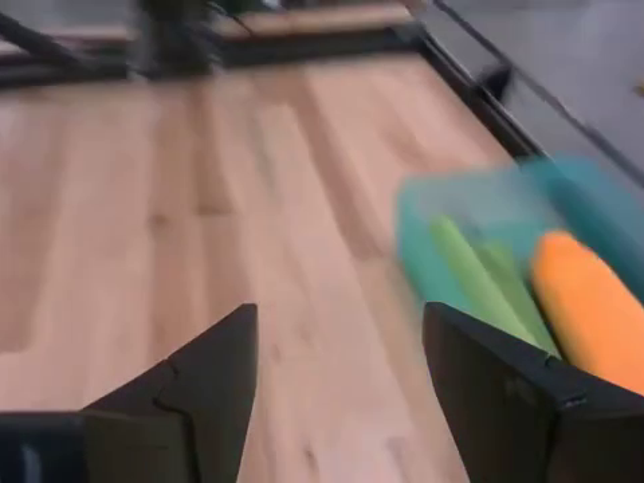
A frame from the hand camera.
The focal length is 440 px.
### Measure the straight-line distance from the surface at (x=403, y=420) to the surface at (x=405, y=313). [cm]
8.8 cm

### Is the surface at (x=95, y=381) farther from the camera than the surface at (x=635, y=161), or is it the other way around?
the surface at (x=635, y=161)

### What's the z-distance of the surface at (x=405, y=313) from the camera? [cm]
35.9 cm

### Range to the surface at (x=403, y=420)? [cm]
29.9 cm

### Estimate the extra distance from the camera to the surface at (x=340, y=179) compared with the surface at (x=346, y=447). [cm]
18.3 cm

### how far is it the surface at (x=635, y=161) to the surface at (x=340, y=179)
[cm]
212.7 cm

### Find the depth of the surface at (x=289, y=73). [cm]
62.2 cm

